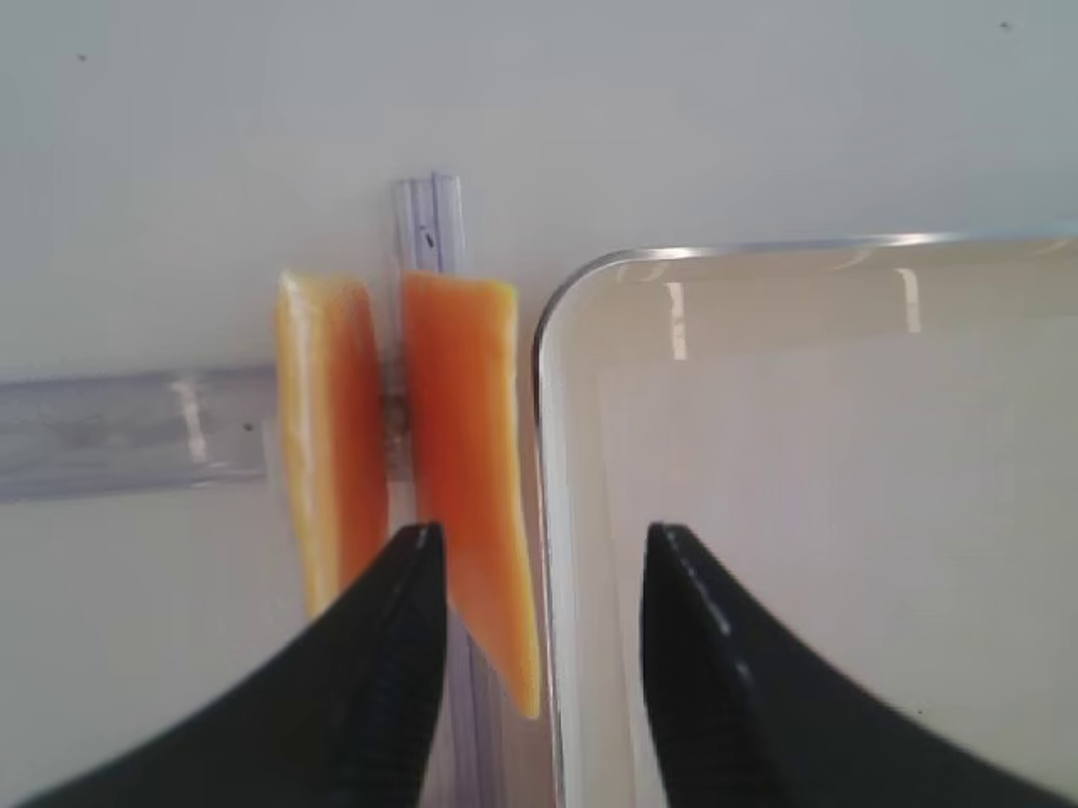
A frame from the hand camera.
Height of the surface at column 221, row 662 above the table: 0.0 in
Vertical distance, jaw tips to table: 5.0 in
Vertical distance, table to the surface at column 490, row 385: 3.7 in
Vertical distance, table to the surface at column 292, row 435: 3.9 in
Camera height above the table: 9.5 in
